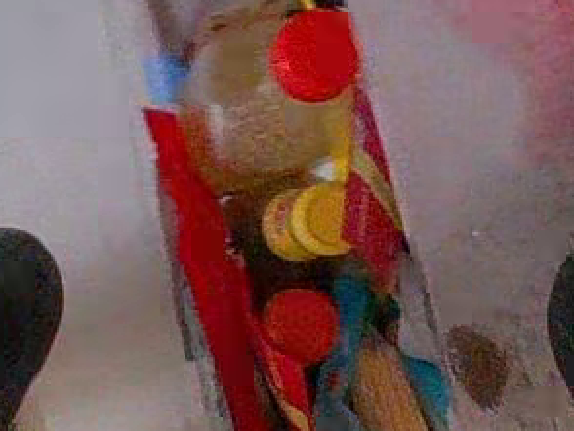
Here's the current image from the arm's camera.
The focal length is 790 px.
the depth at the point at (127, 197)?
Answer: Approximately 631 mm
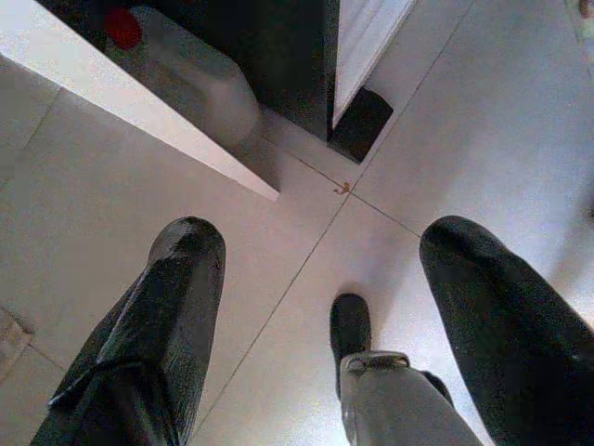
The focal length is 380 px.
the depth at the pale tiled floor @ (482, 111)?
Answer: Approximately 649 mm
